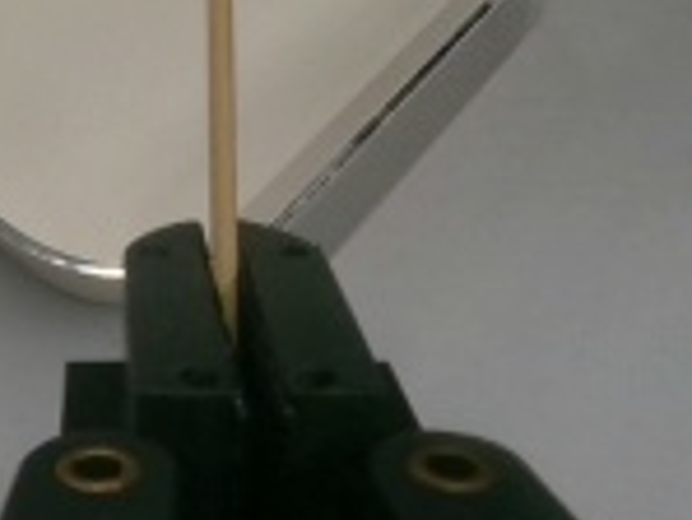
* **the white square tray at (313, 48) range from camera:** 212 mm
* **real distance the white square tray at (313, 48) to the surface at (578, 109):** 55 mm
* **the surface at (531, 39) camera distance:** 232 mm
